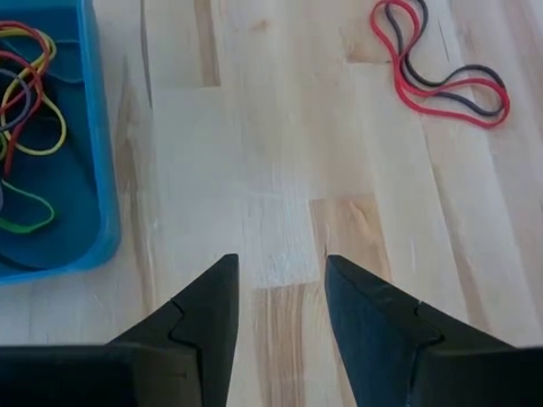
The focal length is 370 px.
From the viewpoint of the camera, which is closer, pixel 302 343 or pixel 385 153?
pixel 302 343

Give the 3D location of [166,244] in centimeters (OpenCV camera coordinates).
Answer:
(-5.9, 2.3, 20.3)

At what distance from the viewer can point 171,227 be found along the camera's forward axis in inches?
8.11

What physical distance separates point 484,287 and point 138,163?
224 mm

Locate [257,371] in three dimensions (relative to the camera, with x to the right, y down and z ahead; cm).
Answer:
(-0.8, 9.1, 19.6)

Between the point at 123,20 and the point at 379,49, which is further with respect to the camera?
the point at 379,49

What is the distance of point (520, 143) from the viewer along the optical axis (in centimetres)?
26.4

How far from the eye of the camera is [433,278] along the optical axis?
22.8 cm

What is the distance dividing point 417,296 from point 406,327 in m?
0.174

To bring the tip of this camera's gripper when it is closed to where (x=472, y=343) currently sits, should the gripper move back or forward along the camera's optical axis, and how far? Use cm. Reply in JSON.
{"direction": "back", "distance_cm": 5.0}

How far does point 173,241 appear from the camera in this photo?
0.204 m

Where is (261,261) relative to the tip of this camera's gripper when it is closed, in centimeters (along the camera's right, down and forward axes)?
(-1.0, 1.3, 10.1)

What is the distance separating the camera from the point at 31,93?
0.604 feet

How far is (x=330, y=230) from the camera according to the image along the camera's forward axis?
223mm

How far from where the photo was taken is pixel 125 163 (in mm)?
210

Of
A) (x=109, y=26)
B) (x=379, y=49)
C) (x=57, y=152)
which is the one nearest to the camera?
(x=57, y=152)

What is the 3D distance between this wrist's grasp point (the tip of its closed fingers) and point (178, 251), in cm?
11.0

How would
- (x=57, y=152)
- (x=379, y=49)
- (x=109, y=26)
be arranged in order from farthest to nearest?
1. (x=379, y=49)
2. (x=109, y=26)
3. (x=57, y=152)

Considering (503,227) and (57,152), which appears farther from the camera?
(503,227)

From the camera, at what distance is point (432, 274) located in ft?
0.748

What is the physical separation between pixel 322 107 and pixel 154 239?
135 mm

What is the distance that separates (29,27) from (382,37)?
0.738ft

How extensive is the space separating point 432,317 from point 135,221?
0.172 meters

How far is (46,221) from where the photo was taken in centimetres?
18.6

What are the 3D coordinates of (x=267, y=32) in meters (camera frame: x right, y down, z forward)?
(-0.003, -0.116, 0.249)

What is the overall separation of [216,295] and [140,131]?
0.168 metres

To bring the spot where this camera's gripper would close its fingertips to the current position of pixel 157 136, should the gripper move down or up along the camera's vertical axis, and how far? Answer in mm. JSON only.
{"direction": "up", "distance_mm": 61}
